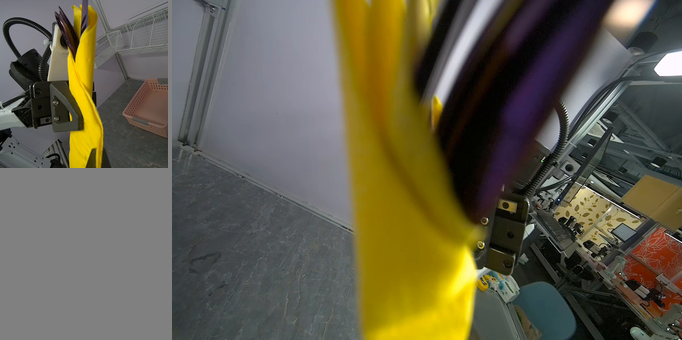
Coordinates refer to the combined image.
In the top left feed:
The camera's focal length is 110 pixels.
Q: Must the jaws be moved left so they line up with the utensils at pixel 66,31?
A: yep
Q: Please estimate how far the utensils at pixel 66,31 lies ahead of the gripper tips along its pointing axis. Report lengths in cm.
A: Approx. 7.9 cm.
